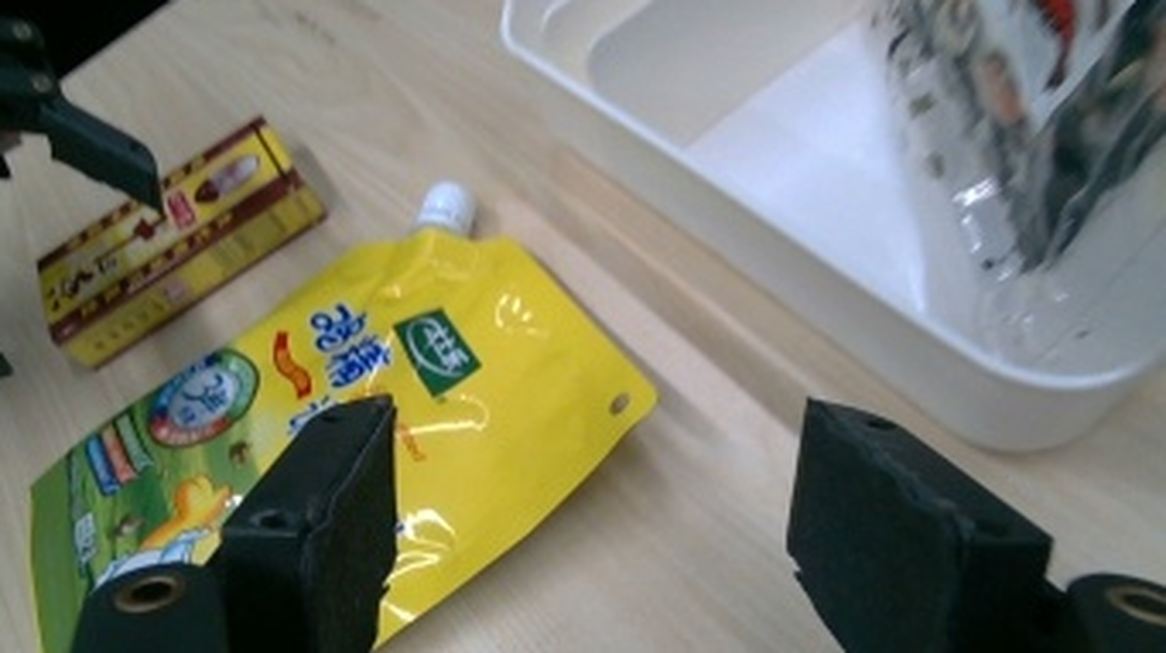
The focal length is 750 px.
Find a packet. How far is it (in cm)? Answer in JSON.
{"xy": [435, 323], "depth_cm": 25.4}
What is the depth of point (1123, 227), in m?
0.145
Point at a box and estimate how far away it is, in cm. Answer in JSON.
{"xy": [141, 264], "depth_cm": 30.5}
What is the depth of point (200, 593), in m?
0.066
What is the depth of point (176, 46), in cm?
44.4
